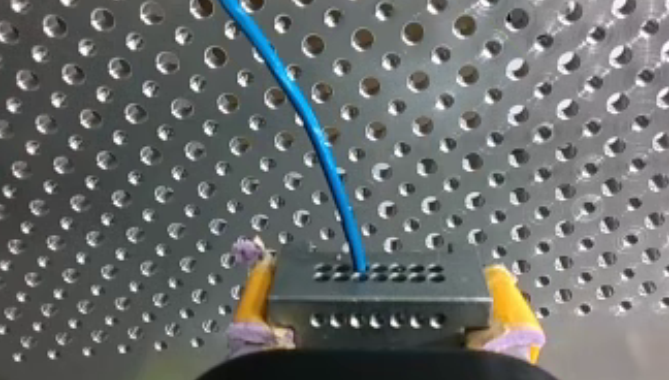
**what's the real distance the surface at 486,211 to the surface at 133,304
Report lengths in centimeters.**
18.3 centimeters

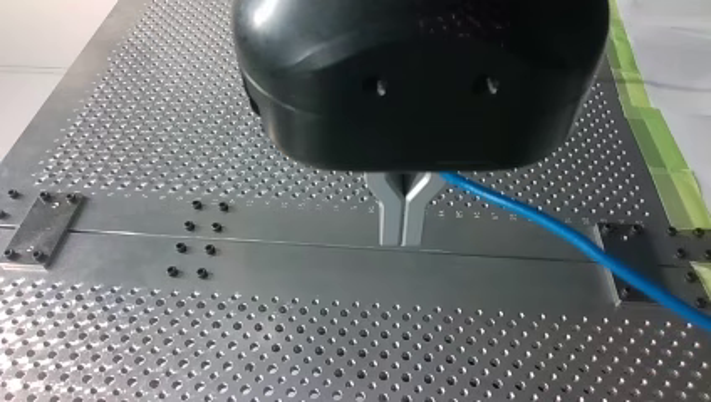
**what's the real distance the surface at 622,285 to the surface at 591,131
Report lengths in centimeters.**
24.1 centimeters

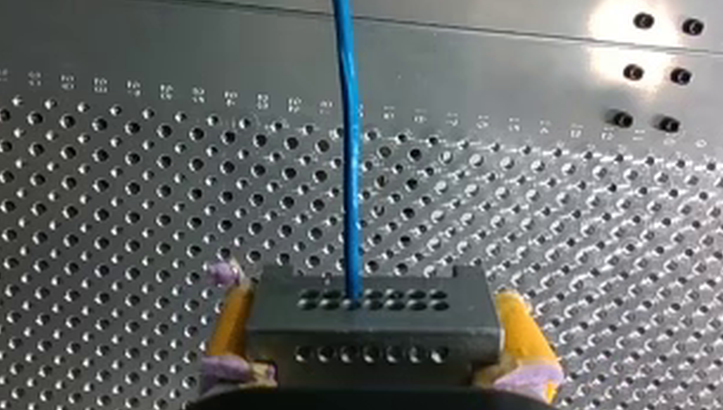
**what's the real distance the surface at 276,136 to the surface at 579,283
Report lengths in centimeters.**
22.7 centimeters

